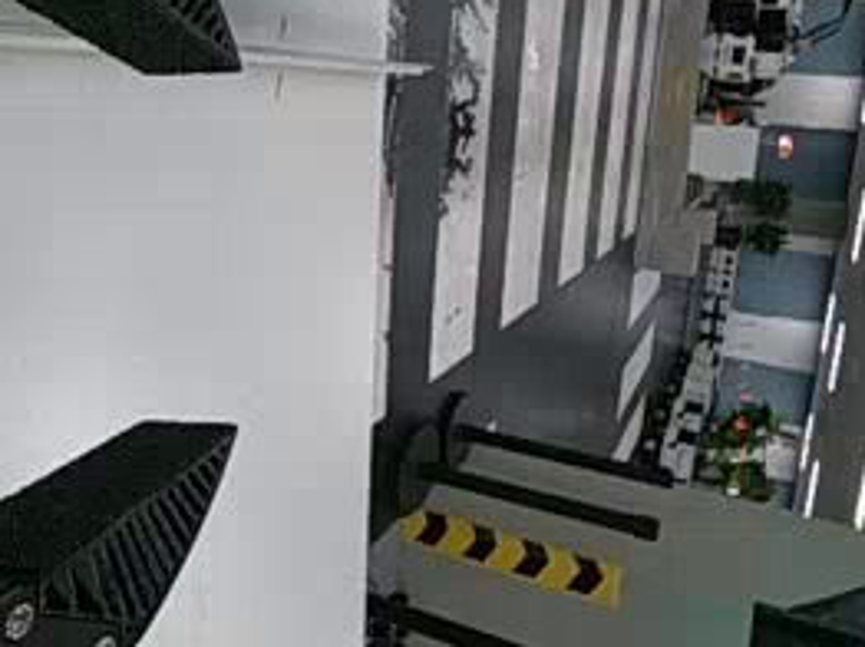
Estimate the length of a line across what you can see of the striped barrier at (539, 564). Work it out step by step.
Real size ≈ 78.7 cm
Opposite edges: (403, 524), (618, 588)
Size in pixels = √((618 − 403)² + (588 − 524)²) = 224 px
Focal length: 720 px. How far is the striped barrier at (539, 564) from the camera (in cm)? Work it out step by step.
Distance from the camera = focal length × real size / size in pixels = 720 × 78.7 / 224 = 253.0 cm
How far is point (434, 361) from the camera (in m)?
2.68
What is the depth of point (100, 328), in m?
0.37
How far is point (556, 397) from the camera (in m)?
4.54
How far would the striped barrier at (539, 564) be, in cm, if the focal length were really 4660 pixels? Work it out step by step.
Distance from the camera = focal length × real size / size in pixels = 4660 × 78.7 / 224 = 1637.2 cm
